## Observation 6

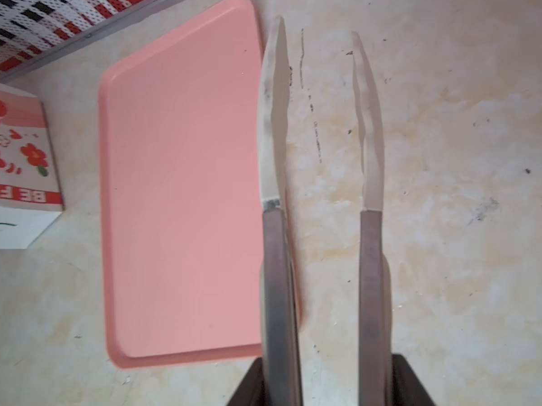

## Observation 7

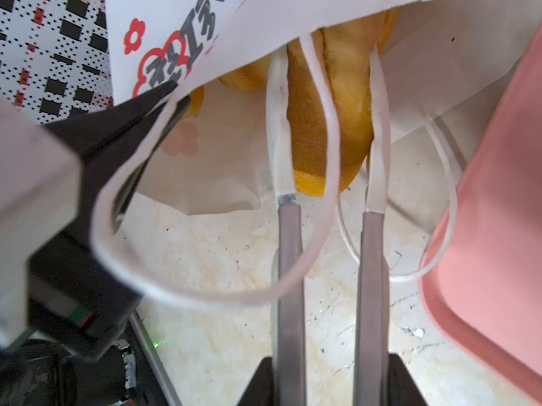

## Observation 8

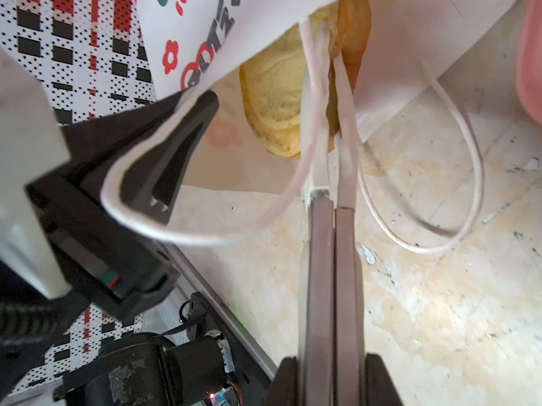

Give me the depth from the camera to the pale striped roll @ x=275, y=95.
17.1 cm.
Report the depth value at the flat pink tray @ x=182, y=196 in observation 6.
38.9 cm.
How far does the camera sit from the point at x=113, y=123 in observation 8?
15.3 cm.
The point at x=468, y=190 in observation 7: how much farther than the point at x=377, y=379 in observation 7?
9.3 cm.
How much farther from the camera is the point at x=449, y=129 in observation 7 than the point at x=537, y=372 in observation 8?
4.1 cm.
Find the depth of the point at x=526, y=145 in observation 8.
13.8 cm.
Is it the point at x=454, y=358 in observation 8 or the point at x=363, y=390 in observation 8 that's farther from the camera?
The point at x=454, y=358 in observation 8.
